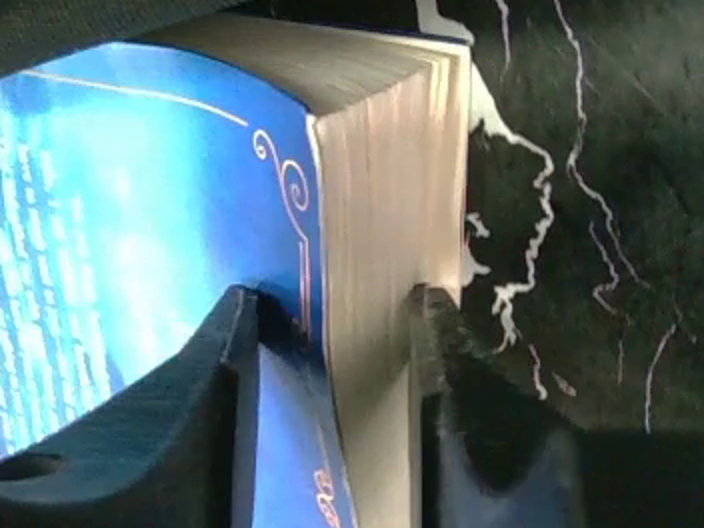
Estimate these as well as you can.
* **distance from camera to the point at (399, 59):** 139 millimeters.
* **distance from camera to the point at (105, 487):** 63 millimeters.
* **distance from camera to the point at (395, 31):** 145 millimeters.
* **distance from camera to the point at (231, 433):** 101 millimeters.
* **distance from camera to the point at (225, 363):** 105 millimeters.
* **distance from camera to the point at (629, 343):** 144 millimeters.
